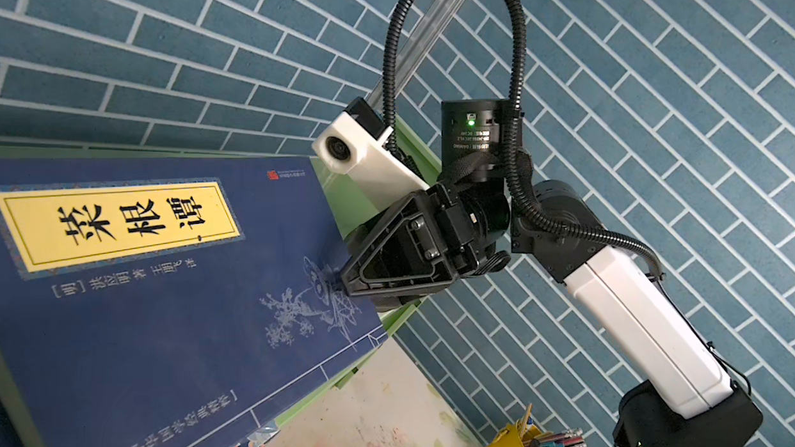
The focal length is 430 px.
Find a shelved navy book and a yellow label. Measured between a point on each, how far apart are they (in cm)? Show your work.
Shelved navy book: at (160, 314), depth ≈ 19.1 cm
Yellow label: at (70, 226), depth ≈ 17.5 cm
Offset in the image plane ≈ 4.5 cm
Depth offset = 19.1 - 17.5 = 1.6 cm
Distance = √(offset in the image plane² + depth offset²) = √(4.5² + 1.6²) = 4.8 cm
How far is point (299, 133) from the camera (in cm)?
78.2
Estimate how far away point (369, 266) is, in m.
0.28
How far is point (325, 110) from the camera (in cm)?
78.5
